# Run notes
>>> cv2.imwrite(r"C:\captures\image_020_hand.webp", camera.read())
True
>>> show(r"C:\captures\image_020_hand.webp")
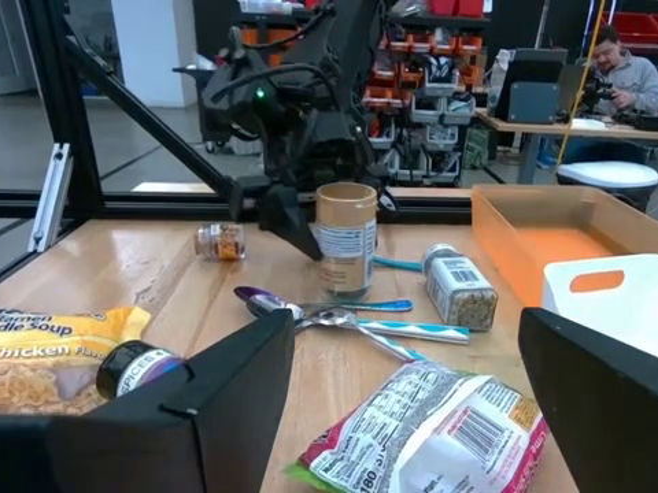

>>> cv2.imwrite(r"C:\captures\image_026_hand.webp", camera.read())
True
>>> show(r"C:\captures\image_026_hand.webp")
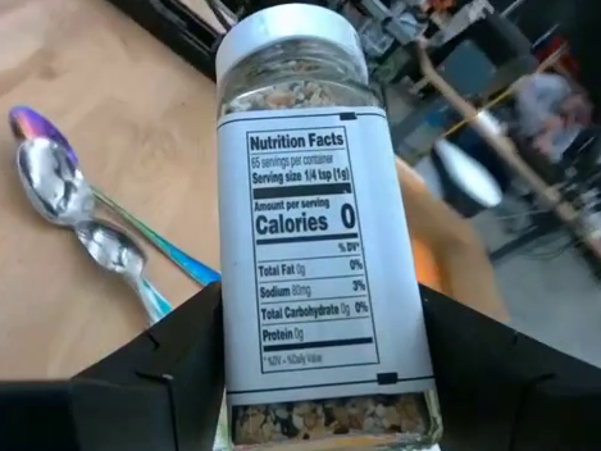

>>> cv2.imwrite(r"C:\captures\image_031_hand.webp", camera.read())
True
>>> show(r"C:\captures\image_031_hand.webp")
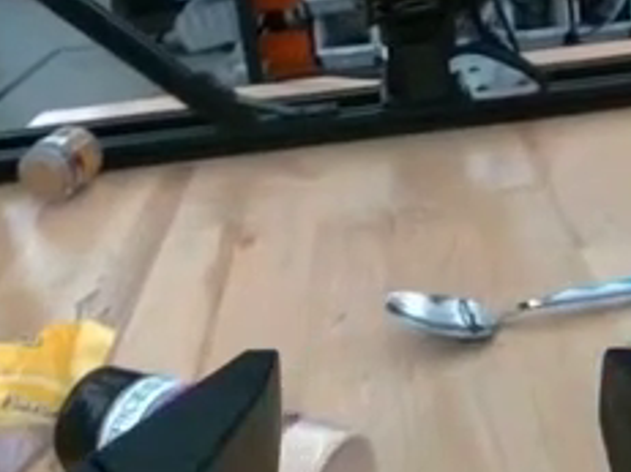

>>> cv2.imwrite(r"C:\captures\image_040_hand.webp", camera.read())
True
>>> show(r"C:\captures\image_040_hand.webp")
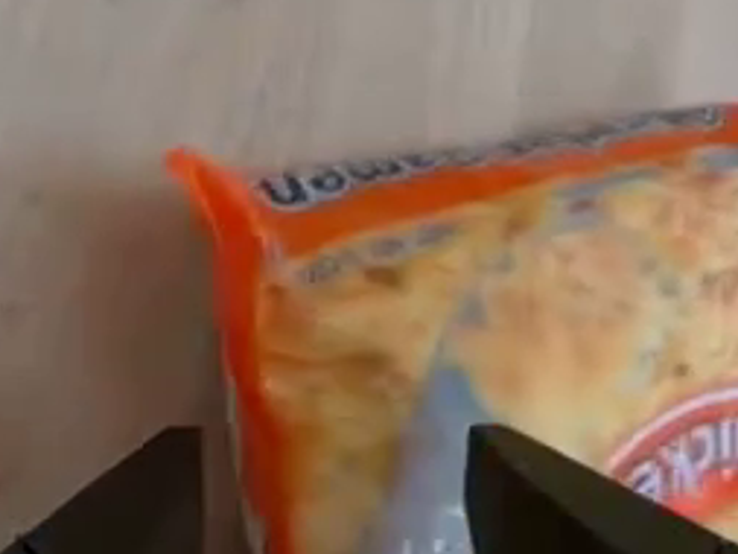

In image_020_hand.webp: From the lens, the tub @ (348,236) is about 0.4 m away.
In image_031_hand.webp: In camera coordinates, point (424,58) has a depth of 0.6 m.
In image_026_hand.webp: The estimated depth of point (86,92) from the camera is 0.3 m.
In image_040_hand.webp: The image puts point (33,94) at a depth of 0.1 m.
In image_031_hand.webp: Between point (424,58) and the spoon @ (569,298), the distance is 0.3 m.
